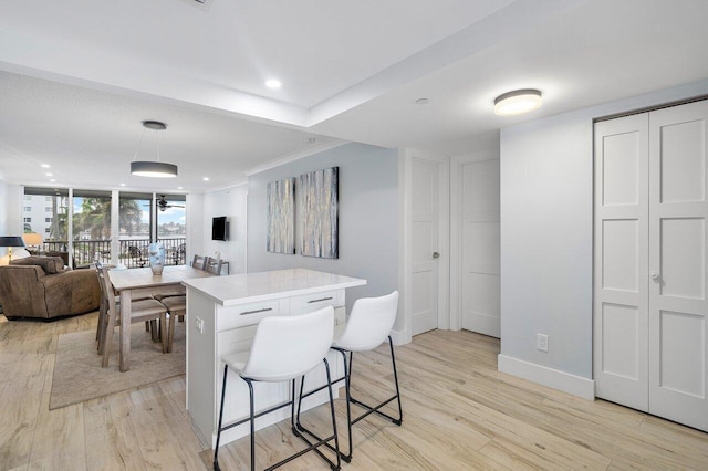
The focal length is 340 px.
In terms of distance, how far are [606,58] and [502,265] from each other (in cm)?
177

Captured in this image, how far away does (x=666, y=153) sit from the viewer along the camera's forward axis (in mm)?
2326

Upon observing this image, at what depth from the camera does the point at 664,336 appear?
2.34m

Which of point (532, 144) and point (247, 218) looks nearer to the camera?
point (532, 144)

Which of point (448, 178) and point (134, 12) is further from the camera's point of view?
point (448, 178)

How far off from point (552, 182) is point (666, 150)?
704 mm

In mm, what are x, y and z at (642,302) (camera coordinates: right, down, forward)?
(2071, 481, 2428)

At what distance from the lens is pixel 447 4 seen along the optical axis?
1706 millimetres

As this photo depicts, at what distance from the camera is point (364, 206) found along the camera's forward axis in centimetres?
418

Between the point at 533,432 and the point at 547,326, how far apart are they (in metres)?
0.94

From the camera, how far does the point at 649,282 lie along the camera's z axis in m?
2.39

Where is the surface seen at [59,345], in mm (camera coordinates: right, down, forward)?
(-3297, 1231, 3777)

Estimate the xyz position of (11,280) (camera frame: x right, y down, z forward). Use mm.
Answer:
(-4680, 612, 4617)

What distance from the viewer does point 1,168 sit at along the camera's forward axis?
6383mm

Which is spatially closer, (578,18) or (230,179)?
(578,18)

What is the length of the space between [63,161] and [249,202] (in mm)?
3146

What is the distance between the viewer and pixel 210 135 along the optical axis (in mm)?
4227

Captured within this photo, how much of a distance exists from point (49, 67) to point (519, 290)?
3754mm

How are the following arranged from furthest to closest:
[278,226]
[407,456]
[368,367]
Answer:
1. [278,226]
2. [368,367]
3. [407,456]

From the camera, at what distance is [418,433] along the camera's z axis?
2166 mm

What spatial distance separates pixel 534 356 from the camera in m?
2.91

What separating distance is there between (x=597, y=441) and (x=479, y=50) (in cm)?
243

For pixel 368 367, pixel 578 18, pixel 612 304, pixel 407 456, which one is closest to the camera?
pixel 578 18
